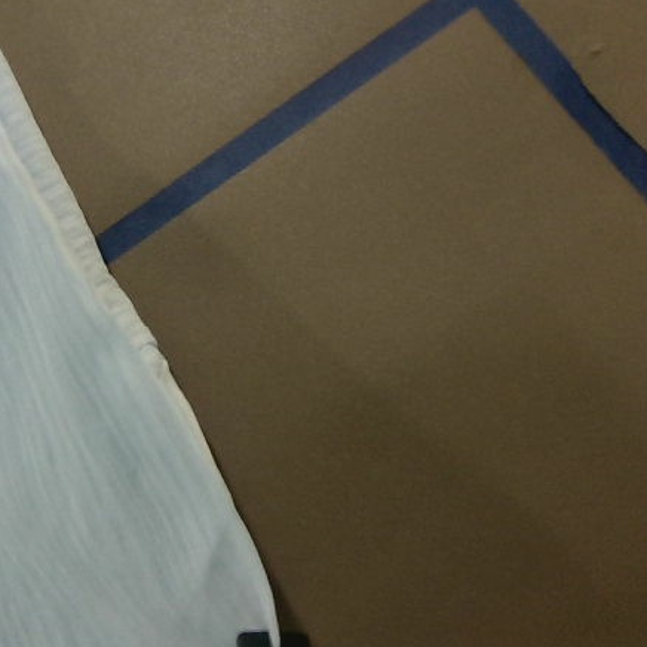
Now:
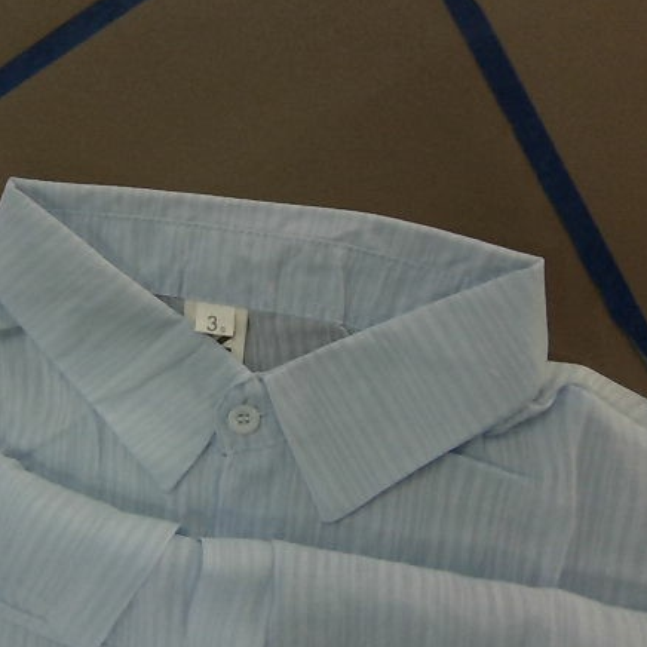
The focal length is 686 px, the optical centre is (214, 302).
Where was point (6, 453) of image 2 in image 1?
out of view
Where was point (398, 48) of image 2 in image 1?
[555, 217]
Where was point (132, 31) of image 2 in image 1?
[206, 222]
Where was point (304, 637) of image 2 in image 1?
out of view
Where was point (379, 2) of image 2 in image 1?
[520, 165]
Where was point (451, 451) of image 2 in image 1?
out of view
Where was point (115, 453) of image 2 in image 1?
out of view
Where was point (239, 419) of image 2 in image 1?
out of view
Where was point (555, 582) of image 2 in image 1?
out of view
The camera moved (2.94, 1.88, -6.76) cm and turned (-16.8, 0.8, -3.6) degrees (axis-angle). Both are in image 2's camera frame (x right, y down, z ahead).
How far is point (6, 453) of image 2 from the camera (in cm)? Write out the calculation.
Match in image 1: out of view, so can't triangulate
Estimated depth ≈ 27.7 cm
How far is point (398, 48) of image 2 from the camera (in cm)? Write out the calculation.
Match in image 1: (555, 217)
Lens distortion: small
Without the rotation = (555, 217) rotated by (16.8, -0.8, 3.6) degrees = (581, 24)
Parallax in x = 581 - 398 = 183 px
Pixels from centre = 581 - 214 = 367 px
Depth = (focal length × move right - pixels from centre × move ahead) / parallax = (686 × 2.94 - 367 × (-6.76)) / 183 = (2016.84 - (-2480.92)) / 183 = 4497.76 / 183 = 24.6 cm
